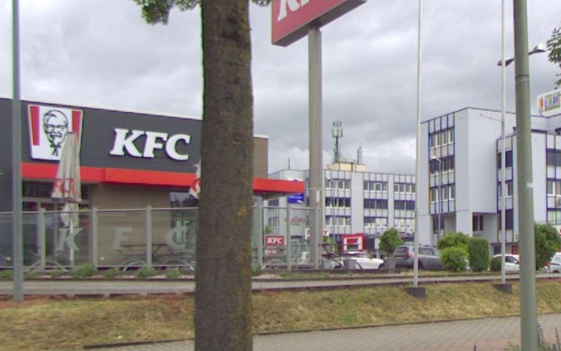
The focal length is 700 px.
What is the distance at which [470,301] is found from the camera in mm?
15726

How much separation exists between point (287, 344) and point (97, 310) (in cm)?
324

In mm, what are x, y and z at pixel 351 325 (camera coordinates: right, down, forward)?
(1318, 2655, 12805)

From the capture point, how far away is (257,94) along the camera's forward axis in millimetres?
5242

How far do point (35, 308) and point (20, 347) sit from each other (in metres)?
1.68

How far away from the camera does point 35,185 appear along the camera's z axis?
27927mm

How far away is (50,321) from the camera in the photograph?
11.1 meters

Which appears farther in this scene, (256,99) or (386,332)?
(386,332)

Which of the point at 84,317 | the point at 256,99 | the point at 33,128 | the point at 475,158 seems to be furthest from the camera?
the point at 475,158

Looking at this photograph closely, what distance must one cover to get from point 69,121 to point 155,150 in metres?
3.10

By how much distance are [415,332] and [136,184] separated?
16.6 meters

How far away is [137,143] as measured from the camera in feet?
87.4

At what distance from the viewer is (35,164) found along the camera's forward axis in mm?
24244

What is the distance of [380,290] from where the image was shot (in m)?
15.1

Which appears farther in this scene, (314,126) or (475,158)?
(475,158)

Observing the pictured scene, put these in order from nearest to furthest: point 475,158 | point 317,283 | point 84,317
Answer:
point 84,317 < point 317,283 < point 475,158

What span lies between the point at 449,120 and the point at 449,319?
65.3 metres

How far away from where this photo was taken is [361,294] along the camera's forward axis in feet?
48.1

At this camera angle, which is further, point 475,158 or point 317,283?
point 475,158

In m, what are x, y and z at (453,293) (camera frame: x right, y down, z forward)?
(4.03, 2.61, 15.87)

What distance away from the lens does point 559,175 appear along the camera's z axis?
234 ft

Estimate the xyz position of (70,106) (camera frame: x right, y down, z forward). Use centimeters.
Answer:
(-716, -220, 2582)

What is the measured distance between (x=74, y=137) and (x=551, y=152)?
195 ft
